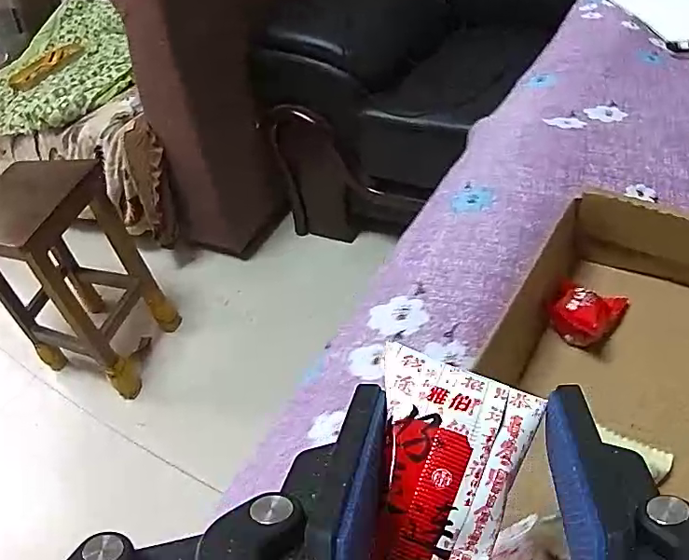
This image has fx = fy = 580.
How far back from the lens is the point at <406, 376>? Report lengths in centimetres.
12.0 cm
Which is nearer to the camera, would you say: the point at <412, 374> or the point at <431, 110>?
The point at <412, 374>
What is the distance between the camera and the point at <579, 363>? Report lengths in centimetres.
21.6 cm
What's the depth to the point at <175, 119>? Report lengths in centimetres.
119.9 cm
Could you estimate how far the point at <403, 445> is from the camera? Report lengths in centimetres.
11.1 cm
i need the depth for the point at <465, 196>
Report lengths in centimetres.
29.7 cm
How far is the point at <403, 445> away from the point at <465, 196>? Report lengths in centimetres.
20.8 cm
